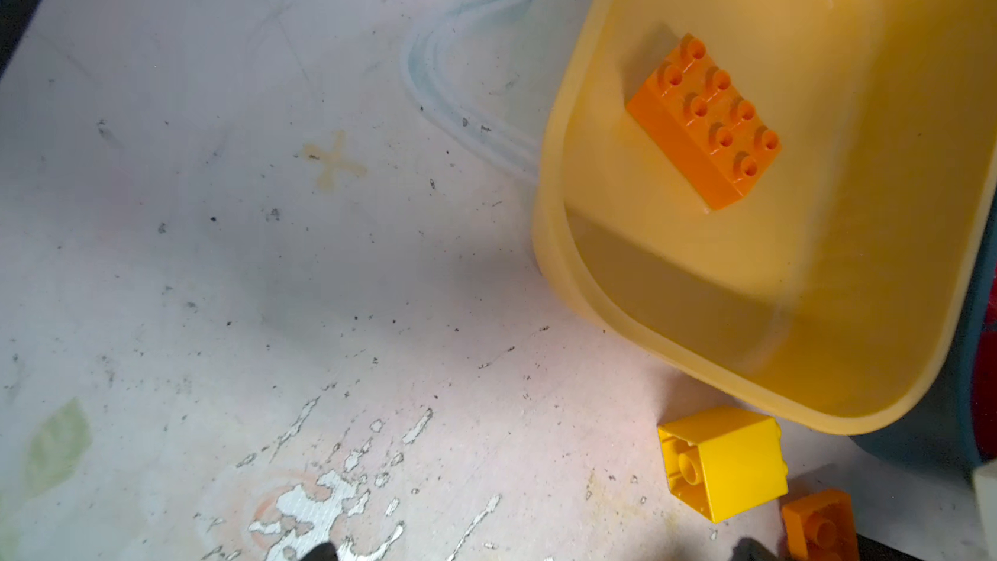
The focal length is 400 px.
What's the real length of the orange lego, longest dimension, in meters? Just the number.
0.062
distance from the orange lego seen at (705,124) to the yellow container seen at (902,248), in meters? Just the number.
0.096
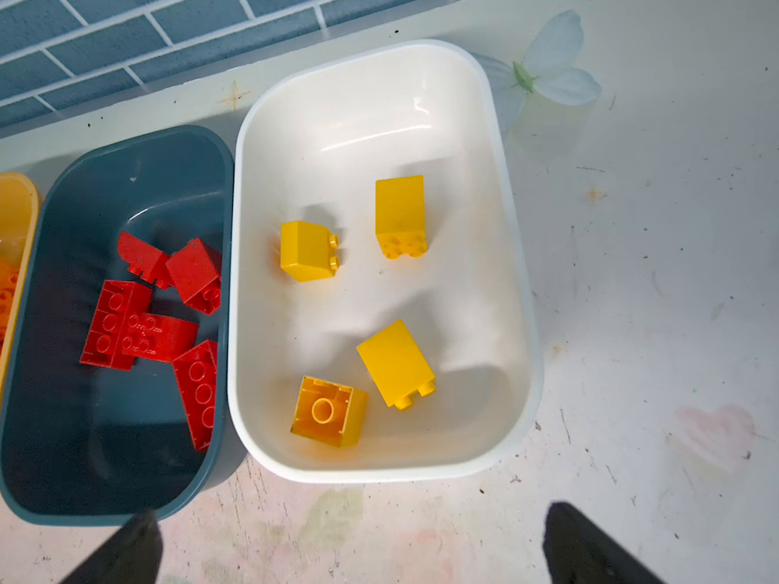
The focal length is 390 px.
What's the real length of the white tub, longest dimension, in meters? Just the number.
0.247
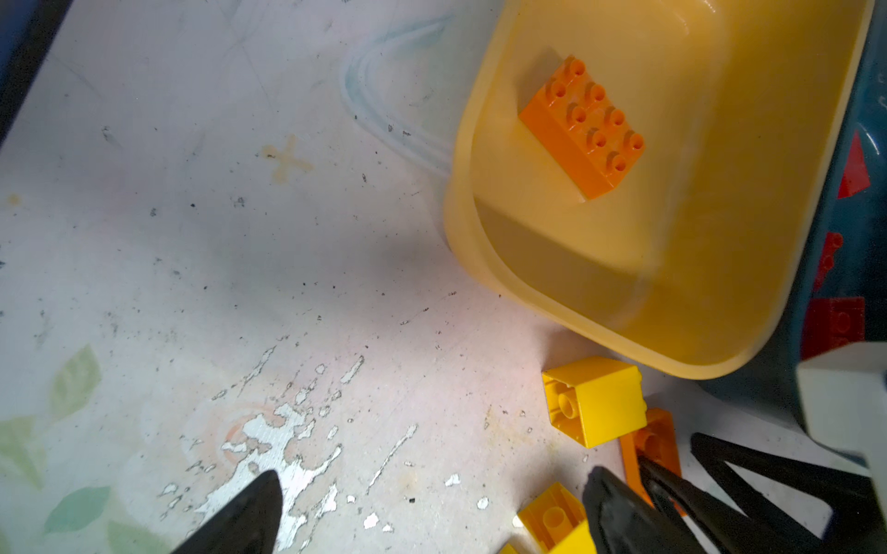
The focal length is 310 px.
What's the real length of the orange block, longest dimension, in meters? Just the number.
0.063
